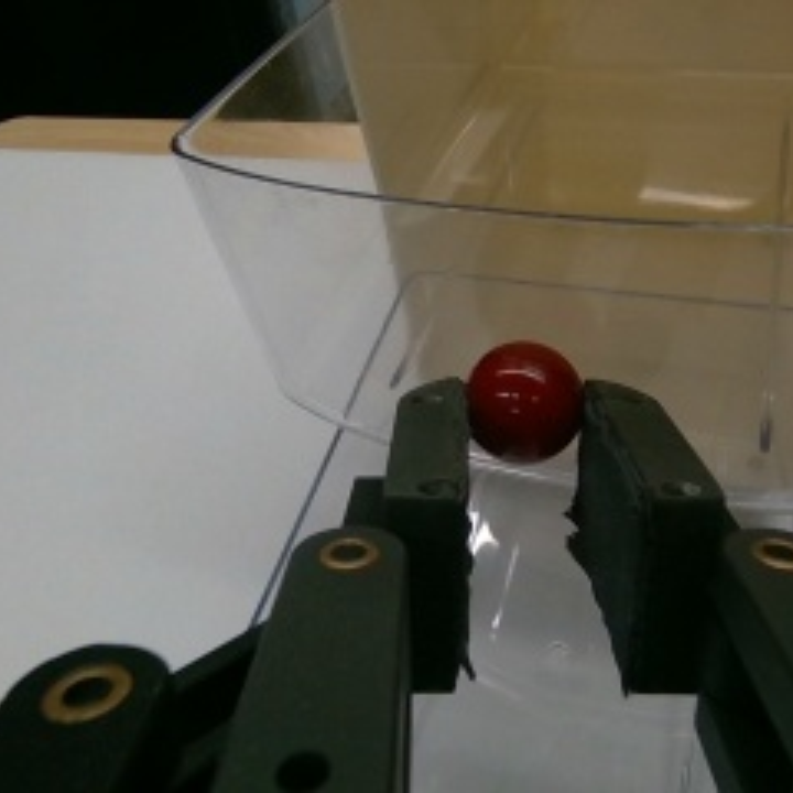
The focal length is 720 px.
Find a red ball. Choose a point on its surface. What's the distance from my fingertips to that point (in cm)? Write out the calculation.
Where the fingertips would meet: at (521, 437), depth ≈ 11.2 cm
Red ball: at (523, 398), depth ≈ 10.4 cm
Ahead = object depth - fingertip depth = 10.4 - 11.2 = -0.8 cm
Right of the fingertips ≈ 0.0 cm
Down from the fingertips ≈ -0.6 cm
Total distance = sqrt(ahead^2 + right^2 + down^2) = sqrt((-0.8)^2 + 0.0^2 + (-0.6)^2) = 1.0 cm
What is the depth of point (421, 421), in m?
0.093
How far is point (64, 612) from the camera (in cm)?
24.4
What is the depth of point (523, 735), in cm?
20.0
